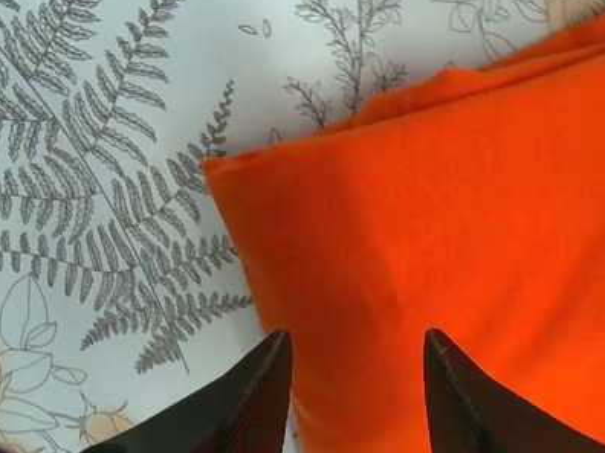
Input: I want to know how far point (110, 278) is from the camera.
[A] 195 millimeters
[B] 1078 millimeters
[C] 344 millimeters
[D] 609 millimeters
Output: [A] 195 millimeters
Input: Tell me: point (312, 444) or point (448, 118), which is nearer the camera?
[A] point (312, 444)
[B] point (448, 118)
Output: [B] point (448, 118)
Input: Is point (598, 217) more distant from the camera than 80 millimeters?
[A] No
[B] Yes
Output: [B] Yes
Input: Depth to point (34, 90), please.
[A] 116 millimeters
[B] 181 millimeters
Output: [B] 181 millimeters
